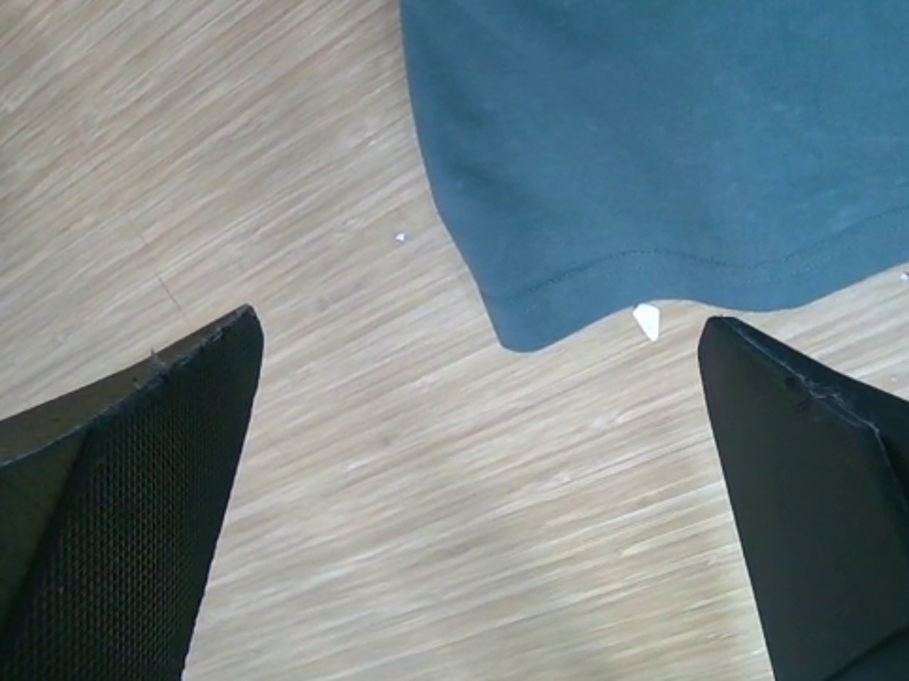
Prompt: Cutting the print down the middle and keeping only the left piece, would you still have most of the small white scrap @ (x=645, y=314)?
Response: No

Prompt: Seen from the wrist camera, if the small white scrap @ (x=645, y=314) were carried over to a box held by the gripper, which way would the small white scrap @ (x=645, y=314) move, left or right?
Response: Left

